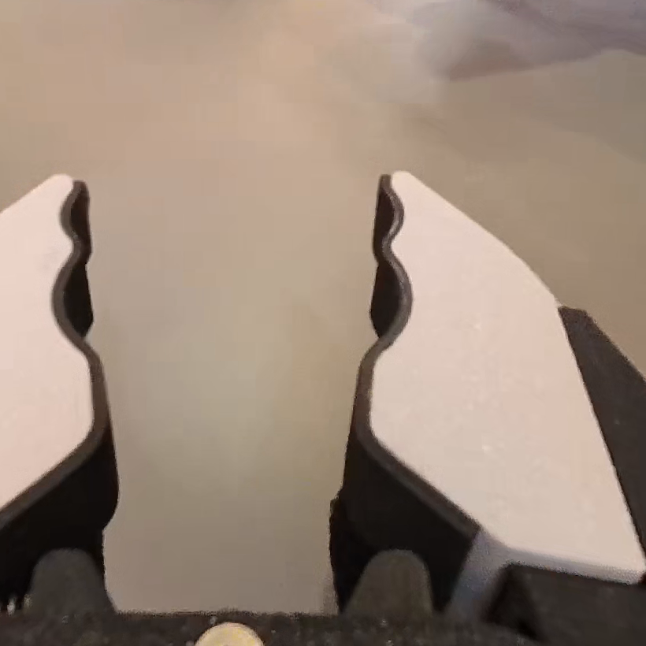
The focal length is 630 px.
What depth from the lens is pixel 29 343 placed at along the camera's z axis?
0.264 feet

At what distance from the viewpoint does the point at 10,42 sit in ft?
1.052

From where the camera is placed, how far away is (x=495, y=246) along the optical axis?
0.351 ft

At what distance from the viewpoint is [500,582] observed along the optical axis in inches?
2.73

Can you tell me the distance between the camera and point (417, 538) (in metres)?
0.075

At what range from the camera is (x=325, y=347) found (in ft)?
0.800

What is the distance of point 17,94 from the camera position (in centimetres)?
29.9

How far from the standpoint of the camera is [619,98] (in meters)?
0.346

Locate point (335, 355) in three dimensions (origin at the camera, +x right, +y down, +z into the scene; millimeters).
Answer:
(2, 9, 243)

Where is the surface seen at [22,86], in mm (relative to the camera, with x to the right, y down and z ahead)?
(-161, -127, 302)

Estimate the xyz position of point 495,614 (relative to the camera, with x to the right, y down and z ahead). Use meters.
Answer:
(0.016, 0.028, 0.073)

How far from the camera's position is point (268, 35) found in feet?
1.141
